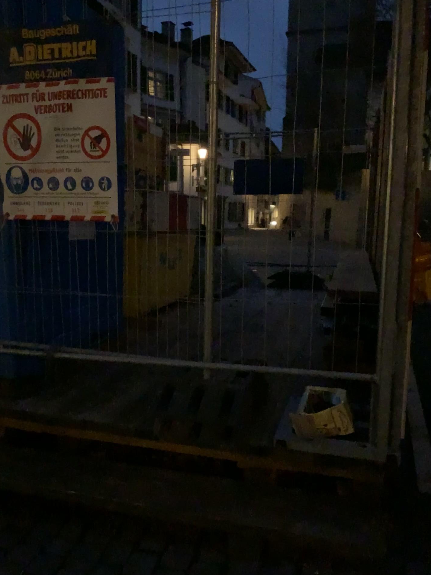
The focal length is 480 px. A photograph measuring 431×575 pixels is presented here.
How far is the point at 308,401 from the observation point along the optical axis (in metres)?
2.41

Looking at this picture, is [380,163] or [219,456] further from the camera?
[219,456]

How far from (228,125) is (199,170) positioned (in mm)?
221

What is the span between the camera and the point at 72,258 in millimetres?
2286

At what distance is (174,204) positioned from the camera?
385 centimetres

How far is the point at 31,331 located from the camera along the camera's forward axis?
2.46 metres

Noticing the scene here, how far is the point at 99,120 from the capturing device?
2.12 metres

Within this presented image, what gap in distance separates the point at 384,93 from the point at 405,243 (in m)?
0.56

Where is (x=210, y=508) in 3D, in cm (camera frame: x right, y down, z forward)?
(-2, 87, 190)

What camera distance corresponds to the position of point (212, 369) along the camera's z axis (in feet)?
7.01

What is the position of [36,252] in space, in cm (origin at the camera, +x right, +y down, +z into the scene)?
(-88, -17, 236)

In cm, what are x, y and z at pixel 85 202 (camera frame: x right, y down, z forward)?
(-59, -39, 219)

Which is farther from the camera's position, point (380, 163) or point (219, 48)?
point (219, 48)

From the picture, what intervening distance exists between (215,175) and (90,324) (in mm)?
925

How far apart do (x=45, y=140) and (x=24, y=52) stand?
39 cm

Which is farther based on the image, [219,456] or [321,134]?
[219,456]

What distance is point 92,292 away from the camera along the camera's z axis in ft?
7.44

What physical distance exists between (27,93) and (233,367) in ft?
5.08

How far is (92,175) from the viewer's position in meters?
2.17

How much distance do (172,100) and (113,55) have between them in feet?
1.05

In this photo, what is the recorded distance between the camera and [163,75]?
6.65 feet
